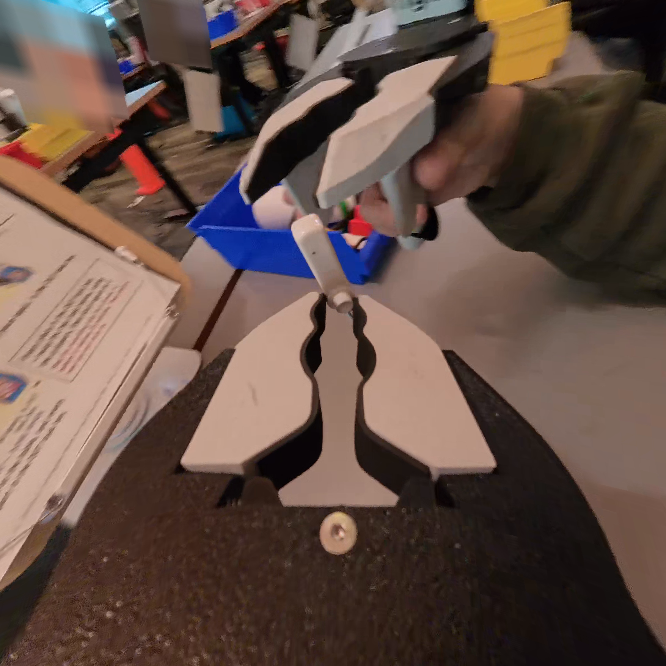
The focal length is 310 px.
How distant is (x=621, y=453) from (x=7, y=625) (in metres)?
0.59

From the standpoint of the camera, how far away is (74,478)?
264 mm

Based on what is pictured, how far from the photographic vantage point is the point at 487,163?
18.7 centimetres

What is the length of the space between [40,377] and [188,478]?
1.023ft

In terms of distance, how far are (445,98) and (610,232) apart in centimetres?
19.8

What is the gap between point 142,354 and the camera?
1.057ft

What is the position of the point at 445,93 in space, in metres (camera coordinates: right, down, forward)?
(0.042, -0.089, 0.109)

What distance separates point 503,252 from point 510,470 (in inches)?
15.16

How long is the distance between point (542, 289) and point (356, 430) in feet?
1.14

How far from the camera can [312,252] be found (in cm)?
11.4

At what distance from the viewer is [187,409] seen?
0.08 m

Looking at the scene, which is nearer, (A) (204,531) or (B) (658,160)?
(A) (204,531)

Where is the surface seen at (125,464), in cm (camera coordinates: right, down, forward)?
(-4.3, 2.7, 6.5)

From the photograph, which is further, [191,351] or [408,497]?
[191,351]

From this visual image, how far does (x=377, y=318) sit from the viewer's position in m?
0.11

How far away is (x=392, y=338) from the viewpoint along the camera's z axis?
0.10 metres

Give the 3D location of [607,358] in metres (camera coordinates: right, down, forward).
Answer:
(0.250, 0.023, 0.273)

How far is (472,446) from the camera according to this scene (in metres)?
0.07

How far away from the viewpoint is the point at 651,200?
211mm

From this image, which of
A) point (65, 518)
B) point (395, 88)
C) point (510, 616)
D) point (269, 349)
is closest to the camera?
point (510, 616)

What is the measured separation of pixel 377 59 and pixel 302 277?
0.34 m

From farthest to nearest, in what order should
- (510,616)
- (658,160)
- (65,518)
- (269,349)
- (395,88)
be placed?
1. (65,518)
2. (658,160)
3. (395,88)
4. (269,349)
5. (510,616)
